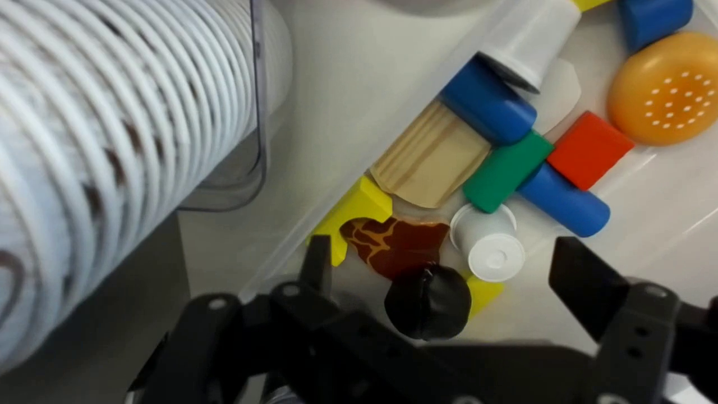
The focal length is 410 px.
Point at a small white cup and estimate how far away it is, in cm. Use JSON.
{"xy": [482, 234], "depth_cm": 27.7}
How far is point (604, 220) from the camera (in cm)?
28.5
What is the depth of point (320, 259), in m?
0.13
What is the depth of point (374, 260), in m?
0.32
